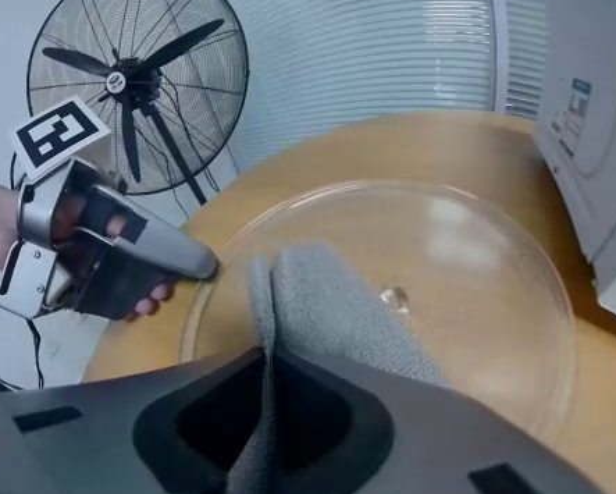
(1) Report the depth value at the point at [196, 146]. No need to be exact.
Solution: 64 cm
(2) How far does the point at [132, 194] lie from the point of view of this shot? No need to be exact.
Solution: 58 cm
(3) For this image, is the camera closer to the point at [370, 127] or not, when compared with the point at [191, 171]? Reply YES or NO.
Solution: YES
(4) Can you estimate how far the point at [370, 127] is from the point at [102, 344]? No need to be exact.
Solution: 52 cm
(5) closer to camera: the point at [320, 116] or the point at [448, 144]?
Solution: the point at [448, 144]
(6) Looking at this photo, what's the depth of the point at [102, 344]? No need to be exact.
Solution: 13 cm
